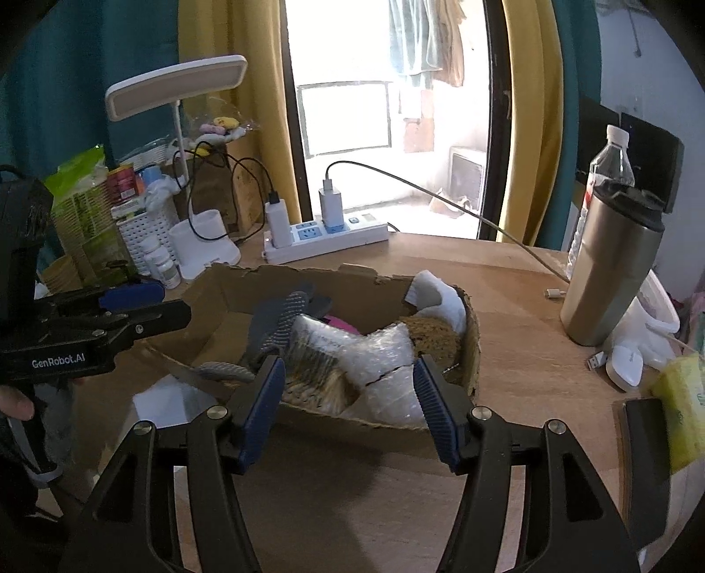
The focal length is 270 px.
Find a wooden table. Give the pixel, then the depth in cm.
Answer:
(x=520, y=309), 26.8 centimeters
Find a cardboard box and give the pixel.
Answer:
(x=472, y=335)
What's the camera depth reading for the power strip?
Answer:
39.0 centimeters
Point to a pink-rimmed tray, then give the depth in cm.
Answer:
not in this picture
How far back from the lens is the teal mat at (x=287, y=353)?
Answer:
not in this picture
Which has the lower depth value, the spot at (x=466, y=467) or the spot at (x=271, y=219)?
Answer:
the spot at (x=466, y=467)
